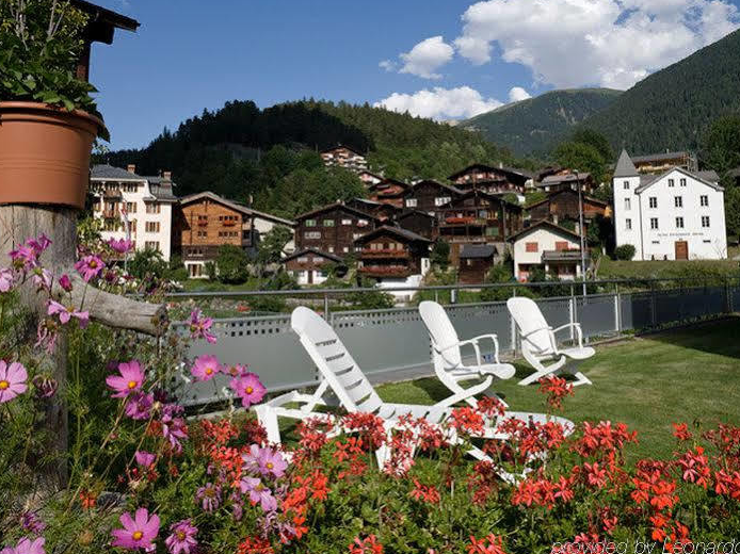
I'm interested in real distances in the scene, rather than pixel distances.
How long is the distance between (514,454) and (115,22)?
1205cm

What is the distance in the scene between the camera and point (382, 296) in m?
18.1

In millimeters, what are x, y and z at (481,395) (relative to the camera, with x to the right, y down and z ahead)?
(1090, 1163, 5101)

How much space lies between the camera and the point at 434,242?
55701 millimetres

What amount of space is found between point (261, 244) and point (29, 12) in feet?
188

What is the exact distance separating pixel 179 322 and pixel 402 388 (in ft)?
9.44

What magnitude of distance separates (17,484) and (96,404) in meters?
0.90

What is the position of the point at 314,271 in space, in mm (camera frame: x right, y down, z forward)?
(-5778, -610, 53792)

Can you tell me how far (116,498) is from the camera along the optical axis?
1.48 metres

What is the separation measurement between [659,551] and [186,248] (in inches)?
2324

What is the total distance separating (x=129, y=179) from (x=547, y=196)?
45071mm

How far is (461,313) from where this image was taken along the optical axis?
7.56 m

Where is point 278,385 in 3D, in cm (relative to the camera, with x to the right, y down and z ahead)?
(-92, 109, 526)

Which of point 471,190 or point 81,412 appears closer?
point 81,412

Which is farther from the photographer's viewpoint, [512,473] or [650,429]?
[650,429]

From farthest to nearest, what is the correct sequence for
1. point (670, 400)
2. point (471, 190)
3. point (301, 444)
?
point (471, 190) → point (670, 400) → point (301, 444)

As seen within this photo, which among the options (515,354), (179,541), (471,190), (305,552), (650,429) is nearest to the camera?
(179,541)

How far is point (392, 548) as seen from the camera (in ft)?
5.28

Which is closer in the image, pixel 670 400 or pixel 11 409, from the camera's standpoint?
pixel 11 409

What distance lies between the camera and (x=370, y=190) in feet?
252

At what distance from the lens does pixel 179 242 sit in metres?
57.0

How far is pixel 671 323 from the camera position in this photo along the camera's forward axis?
12.2m

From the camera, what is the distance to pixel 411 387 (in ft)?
20.5
